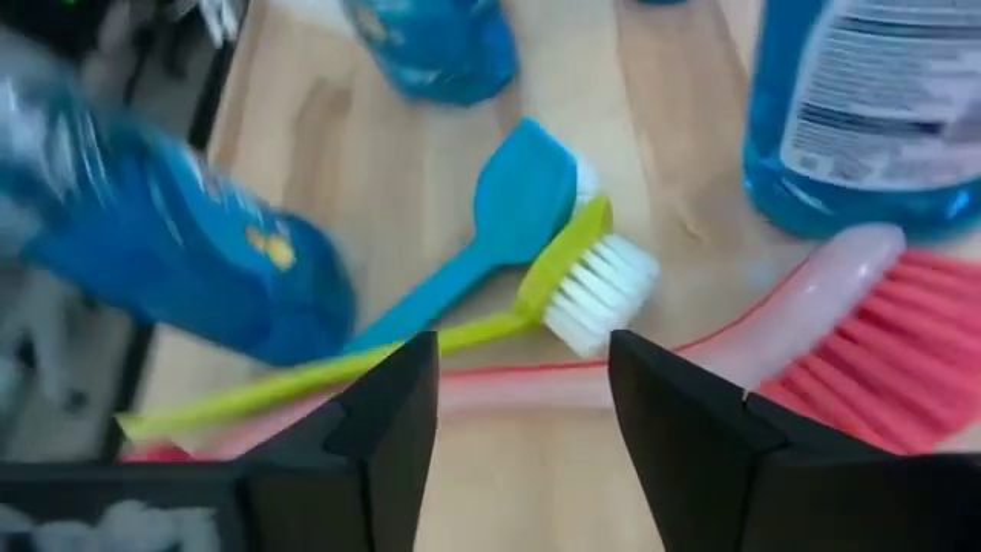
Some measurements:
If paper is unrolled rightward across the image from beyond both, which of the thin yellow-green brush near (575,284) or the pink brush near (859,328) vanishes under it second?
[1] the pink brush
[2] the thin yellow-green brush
[1]
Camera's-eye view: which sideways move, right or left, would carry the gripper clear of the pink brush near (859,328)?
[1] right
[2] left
[2]
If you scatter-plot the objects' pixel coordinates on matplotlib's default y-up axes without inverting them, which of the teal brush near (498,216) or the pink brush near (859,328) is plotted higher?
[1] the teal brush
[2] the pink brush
[2]
